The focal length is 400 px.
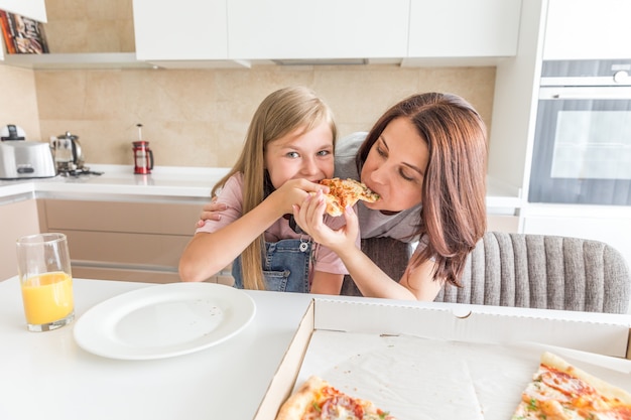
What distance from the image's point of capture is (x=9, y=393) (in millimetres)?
496

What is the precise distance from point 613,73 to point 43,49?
3173mm

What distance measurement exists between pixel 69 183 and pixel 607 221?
2.66 m

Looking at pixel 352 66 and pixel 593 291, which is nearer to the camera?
pixel 593 291

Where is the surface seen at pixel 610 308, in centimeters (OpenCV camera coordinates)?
(80, 27, 109)

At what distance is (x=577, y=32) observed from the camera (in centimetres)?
170

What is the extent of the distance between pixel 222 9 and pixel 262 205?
153 cm

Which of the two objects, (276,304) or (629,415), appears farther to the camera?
(276,304)

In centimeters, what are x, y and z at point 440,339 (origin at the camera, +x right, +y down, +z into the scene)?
(22, 23, 70)

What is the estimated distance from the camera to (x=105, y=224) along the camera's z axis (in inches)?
86.0

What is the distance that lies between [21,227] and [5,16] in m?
1.27

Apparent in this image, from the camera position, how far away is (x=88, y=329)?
24.5 inches

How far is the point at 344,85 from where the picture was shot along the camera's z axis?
2445mm

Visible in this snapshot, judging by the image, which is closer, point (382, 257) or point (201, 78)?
point (382, 257)

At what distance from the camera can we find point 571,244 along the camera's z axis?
1146 millimetres

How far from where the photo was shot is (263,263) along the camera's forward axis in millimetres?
1143

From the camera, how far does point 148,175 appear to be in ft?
8.31

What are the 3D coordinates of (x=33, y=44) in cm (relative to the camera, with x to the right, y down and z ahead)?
(-176, -103, 251)

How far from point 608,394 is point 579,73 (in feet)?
5.23

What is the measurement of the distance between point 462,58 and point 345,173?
1.29 m

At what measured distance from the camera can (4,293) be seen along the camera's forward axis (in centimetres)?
78

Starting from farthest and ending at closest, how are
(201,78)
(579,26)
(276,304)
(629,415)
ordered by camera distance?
1. (201,78)
2. (579,26)
3. (276,304)
4. (629,415)

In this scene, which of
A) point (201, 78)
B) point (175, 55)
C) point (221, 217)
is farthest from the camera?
point (201, 78)
